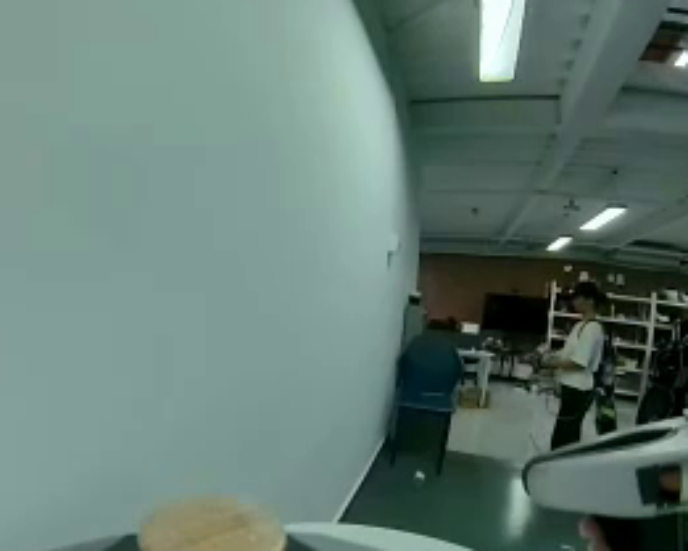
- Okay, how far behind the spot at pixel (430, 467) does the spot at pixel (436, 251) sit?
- 244 centimeters
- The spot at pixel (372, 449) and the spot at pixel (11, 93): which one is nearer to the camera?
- the spot at pixel (11, 93)
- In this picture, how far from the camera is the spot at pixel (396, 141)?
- 228 centimeters
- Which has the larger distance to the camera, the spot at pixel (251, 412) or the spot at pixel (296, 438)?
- the spot at pixel (296, 438)
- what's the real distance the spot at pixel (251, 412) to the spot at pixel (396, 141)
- 193 centimeters
